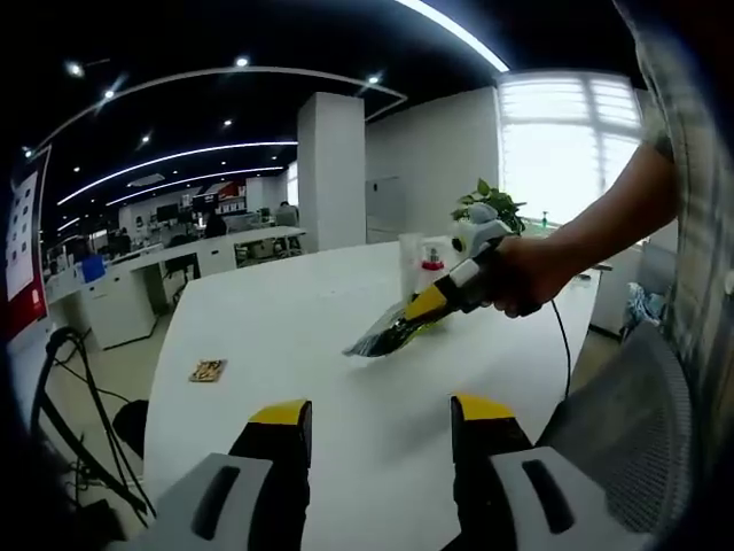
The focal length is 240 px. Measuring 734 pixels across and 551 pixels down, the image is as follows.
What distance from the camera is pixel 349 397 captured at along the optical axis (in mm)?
304

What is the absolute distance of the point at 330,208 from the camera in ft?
9.09

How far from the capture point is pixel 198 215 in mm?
3653

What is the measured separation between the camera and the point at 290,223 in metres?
3.95

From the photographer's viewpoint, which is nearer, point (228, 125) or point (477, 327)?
point (477, 327)

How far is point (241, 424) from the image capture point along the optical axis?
23.9 centimetres

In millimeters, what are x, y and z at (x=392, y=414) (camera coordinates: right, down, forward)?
(18, 155, 274)

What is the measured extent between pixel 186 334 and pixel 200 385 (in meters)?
0.22

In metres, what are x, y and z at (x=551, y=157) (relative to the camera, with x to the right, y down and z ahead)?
(1.688, -1.296, 1.659)

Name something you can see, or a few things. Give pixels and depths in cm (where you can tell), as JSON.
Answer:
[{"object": "clear bottle", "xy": [411, 260]}, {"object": "red-capped bottle", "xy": [431, 269], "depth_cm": 44.5}, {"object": "mesh chair", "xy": [637, 425]}, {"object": "sachet", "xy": [384, 335], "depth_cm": 26.0}, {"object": "small brown card", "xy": [208, 370], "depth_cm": 33.1}, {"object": "table", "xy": [287, 310], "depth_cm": 56.5}]

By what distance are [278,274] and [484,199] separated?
3.323 ft

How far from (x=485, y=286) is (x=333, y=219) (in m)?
2.80

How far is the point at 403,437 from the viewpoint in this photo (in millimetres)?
239

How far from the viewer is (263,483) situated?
0.05 metres

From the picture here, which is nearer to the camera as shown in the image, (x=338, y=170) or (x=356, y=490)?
(x=356, y=490)

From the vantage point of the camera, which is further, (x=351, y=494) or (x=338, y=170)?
(x=338, y=170)

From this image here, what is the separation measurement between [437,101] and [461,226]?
316.6cm

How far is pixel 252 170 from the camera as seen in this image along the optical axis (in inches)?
194.97
